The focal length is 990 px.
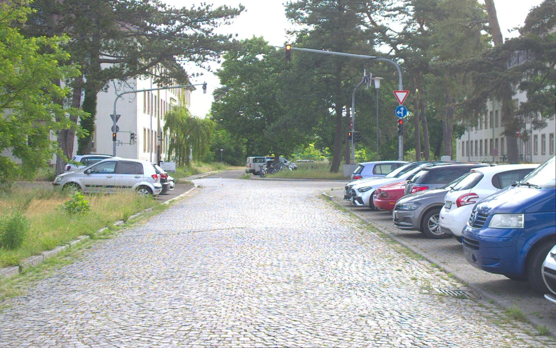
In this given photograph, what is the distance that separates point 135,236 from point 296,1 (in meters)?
61.3

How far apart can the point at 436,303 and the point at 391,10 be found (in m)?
64.9

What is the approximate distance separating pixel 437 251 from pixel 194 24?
40207 millimetres

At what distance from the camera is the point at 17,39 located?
32.5 m

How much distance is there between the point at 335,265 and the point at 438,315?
153 inches

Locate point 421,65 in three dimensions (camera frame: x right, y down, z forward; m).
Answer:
(10.42, -7.49, 71.28)

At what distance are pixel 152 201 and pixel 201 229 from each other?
361 inches

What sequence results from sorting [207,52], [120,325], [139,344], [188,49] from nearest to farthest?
[139,344] → [120,325] → [188,49] → [207,52]

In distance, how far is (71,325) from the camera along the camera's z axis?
30.2 ft

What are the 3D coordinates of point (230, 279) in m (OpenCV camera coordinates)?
(-0.57, 1.36, 12.51)

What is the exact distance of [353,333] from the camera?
29.4ft

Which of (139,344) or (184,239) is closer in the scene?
(139,344)

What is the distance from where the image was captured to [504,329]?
9.67 metres

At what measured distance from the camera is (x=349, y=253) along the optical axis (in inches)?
638

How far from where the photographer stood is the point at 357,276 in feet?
43.0

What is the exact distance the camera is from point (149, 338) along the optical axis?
27.5ft

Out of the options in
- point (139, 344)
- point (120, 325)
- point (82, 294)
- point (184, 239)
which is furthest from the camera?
point (184, 239)

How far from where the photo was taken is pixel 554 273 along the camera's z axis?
10.1 metres

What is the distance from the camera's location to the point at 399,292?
1191 cm

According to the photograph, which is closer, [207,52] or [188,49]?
[188,49]

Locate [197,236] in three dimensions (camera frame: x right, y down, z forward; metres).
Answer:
(-1.52, 1.26, 19.18)

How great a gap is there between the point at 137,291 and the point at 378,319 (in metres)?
3.16

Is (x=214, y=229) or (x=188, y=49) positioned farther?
(x=188, y=49)
